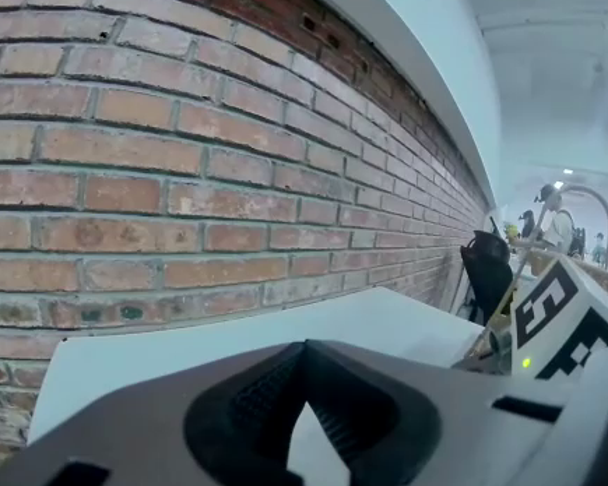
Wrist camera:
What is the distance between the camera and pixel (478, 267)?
about 42.2 inches
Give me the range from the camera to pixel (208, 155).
about 11.5 inches
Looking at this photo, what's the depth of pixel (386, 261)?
about 27.5 inches
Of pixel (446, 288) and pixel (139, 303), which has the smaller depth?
pixel (139, 303)
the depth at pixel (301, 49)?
about 13.2 inches
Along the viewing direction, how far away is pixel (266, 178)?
about 14.2 inches
